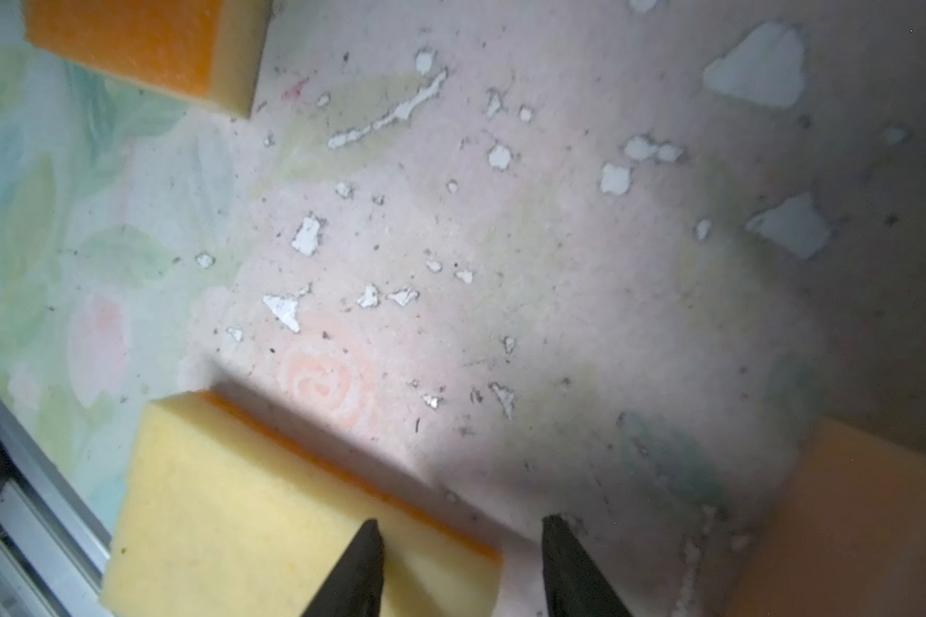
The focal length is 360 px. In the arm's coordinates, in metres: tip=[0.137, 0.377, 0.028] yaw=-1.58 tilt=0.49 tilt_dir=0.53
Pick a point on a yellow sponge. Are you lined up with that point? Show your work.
Yellow sponge: at (240, 519)
Spot straight below the gripper: (468, 506)
Gap right in the image ≈ -0.063 m
Gap up in the image ≈ -0.001 m
Image right, in the arm's axes = (cos(yaw), sin(yaw)) = (cos(-1.58), sin(-1.58)) = (-0.009, -1.000)
Image up, in the arm's axes = (-sin(yaw), cos(yaw)) = (1.000, -0.009)
Move = gap right × image right + gap up × image up = -0.063 × (-0.009, -1.000) + (-0.001) × (1.000, -0.009) = (0.000, 0.063) m
Goal = tip + move = (0.137, 0.377) + (0.000, 0.063) = (0.137, 0.440) m
Distance to move = √(0.000² + 0.063²) = 0.063 m
Lined up (within 0.02 m)? 0.063 ≥ 0.02, so no
